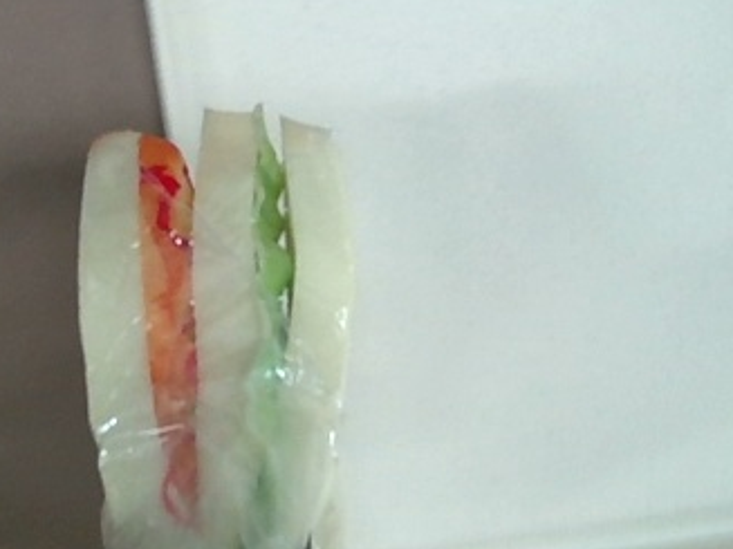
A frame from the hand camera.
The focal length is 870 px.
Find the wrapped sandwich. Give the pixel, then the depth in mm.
x=216, y=328, 168 millimetres
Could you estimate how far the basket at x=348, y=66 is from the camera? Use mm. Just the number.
Not in this picture
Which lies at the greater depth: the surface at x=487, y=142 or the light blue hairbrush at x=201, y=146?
No light blue hairbrush in this image
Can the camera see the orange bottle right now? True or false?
False
